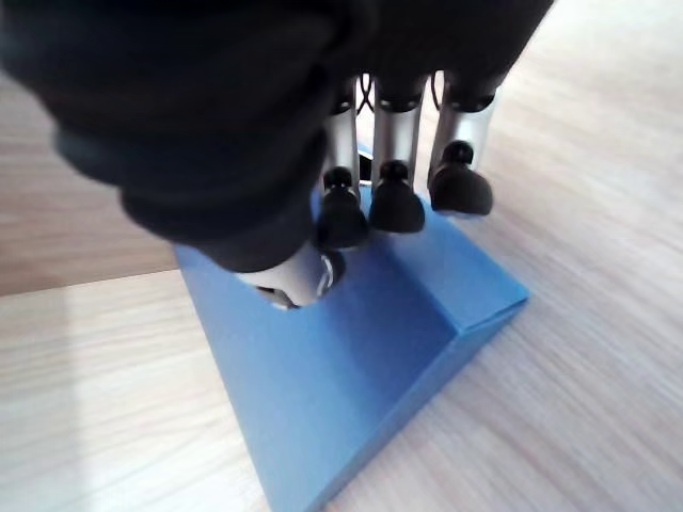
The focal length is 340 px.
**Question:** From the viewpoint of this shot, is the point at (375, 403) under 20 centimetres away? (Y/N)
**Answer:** Y

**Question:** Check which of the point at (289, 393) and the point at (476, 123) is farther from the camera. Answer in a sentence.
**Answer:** I think the point at (289, 393).

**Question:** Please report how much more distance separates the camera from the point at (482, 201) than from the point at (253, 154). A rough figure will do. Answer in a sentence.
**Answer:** That's about 6 centimetres.

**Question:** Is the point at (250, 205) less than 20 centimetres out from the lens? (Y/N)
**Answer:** Y

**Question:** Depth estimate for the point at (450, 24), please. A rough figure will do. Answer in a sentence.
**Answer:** Its depth is about 7 centimetres.

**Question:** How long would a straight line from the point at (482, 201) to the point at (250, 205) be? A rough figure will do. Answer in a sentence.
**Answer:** They're about 9 centimetres apart.

